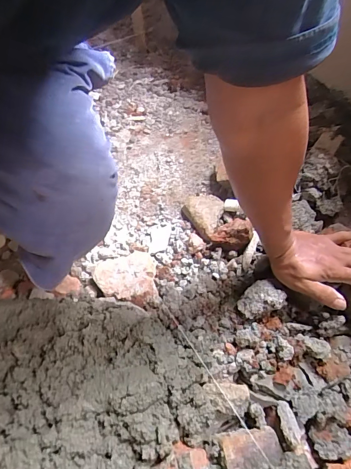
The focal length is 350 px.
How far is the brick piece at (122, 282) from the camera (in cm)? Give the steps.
Edge pixels: (92, 274), (155, 274)
True size ≈ 9.7 cm
Size in pixels = 155 − 92 = 63 px
Depth = focal length × true size ÷ size in pixels = 350 × 9.7 ÷ 63 = 53.9 cm
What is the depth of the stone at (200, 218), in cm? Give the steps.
Edge pixels: (207, 194), (207, 242)
True size ≈ 8.2 cm
Size in pixels = 242 − 194 = 48 px
Depth = focal length × true size ÷ size in pixels = 350 × 8.2 ÷ 48 = 59.8 cm
